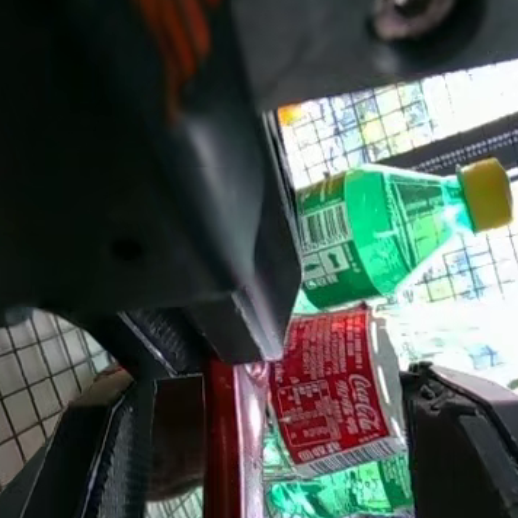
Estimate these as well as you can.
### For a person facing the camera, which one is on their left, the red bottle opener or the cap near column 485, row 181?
the cap

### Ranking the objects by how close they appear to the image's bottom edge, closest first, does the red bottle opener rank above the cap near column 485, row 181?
yes

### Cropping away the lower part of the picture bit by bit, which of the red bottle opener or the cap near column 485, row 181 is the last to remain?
the cap

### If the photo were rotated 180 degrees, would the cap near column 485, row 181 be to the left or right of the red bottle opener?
left

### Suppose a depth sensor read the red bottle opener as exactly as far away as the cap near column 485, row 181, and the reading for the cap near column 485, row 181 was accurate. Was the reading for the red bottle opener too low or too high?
too high

